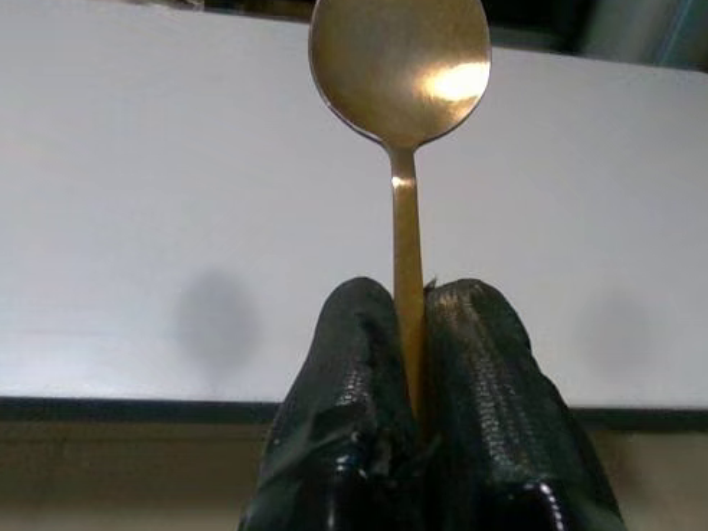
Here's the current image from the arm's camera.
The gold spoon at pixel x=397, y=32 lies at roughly 12 centimeters from the camera.
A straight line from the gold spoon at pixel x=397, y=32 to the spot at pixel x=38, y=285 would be 24 centimeters long.
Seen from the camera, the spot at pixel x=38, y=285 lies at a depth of 29 centimeters.
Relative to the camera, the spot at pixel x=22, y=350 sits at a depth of 25 centimeters.
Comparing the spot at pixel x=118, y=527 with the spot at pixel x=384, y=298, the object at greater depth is the spot at pixel x=118, y=527.
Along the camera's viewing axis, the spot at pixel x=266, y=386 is 26 centimeters out.
